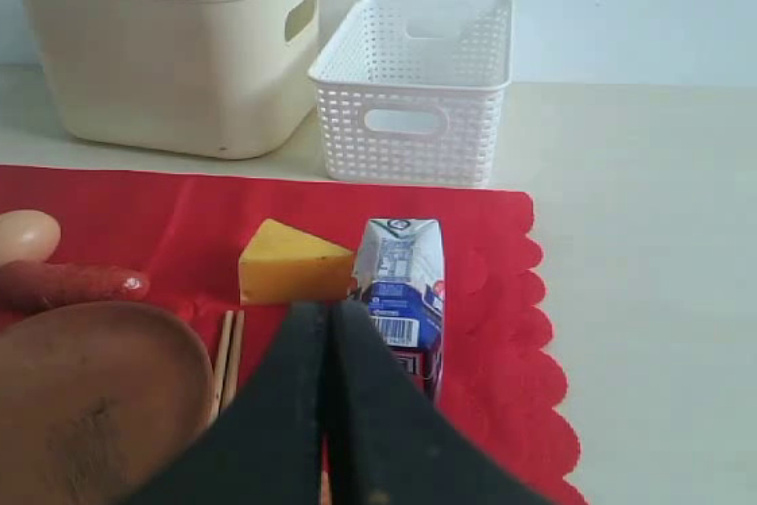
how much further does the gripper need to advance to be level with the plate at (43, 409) About 17.3 cm
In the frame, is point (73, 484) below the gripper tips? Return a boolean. True
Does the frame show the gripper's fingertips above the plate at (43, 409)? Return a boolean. True
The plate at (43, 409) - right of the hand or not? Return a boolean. False
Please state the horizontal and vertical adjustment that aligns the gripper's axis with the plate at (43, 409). 13.9 cm to the left / 15.9 cm down
